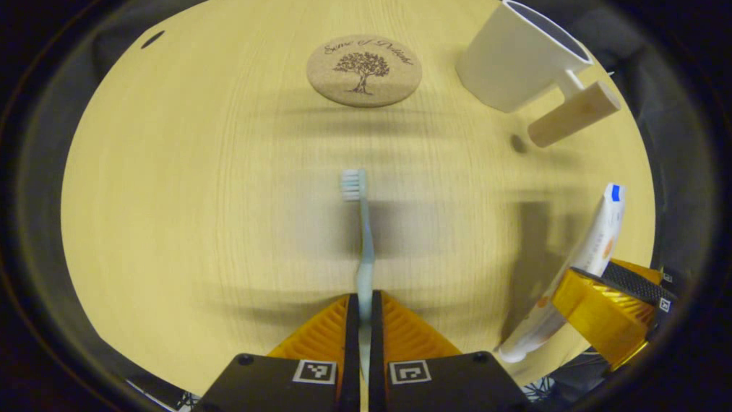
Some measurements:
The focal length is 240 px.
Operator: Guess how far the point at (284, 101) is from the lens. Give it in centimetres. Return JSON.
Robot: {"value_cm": 15.7}
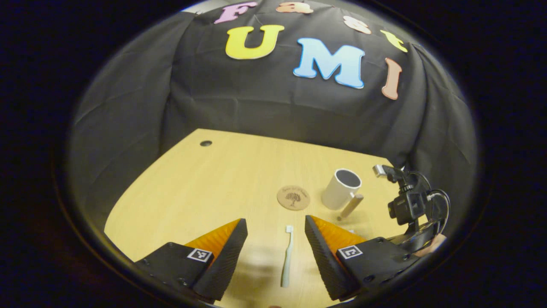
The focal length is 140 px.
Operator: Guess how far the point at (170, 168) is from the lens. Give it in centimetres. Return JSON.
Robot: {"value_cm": 44.7}
